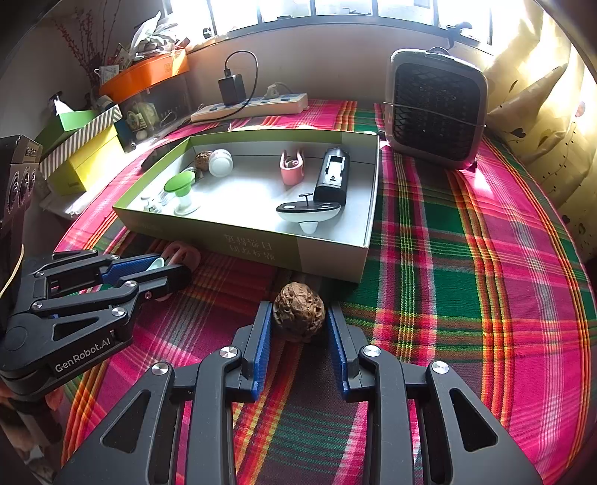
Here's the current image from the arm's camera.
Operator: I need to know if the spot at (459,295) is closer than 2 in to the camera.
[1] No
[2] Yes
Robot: [1]
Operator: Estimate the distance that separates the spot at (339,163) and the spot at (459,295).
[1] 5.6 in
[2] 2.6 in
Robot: [1]
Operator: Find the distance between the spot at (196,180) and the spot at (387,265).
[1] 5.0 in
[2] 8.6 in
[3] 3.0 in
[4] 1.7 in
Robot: [2]
